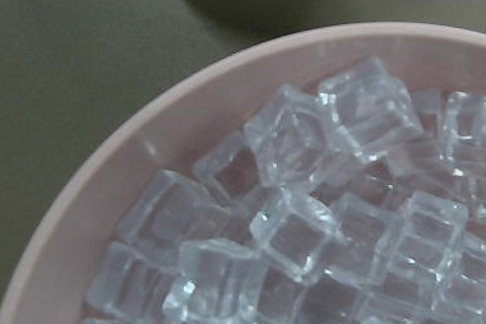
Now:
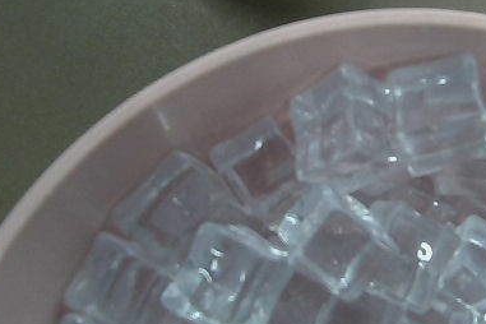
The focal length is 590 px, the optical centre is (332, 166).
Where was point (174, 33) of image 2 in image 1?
[183, 60]
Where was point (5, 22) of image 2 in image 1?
[38, 58]
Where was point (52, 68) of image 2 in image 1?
[80, 95]
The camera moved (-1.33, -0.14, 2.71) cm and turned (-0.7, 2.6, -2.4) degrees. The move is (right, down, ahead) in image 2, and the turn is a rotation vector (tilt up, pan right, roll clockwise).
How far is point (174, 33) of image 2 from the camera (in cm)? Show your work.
In image 1: (183, 60)
Lens distortion: small
Corrected for the turn = (183, 60) rotated by (0.7, -2.6, 2.4) degrees = (159, 44)
Disparity in x = 159 - 174 = -15 px
Pixels from centre = 159 - 332 = -173 px
Depth = (focal length * move right - pixels from centre * move ahead) / disparity = (590 * (-1.33) - (-173) * 2.71) / (-15) = (-784.7 - (-468.83)) / (-15) = -315.87 / (-15) = 21.1 cm
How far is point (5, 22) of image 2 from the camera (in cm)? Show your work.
In image 1: (38, 58)
Lens distortion: small
Corrected for the turn = (38, 58) rotated by (0.7, -2.6, 2.4) degrees = (8, 35)
Disparity in y = 35 - 22 = 13 px
Pixels from centre = 35 - 166 = -131 px
Depth = (focal length * move down - pixels from centre * move ahead) / disparity = (590 * (-0.14) - (-131) * 2.71) / 13 = (-82.6 - (-355.01)) / 13 = 272.41 / 13 = 21.0 cm
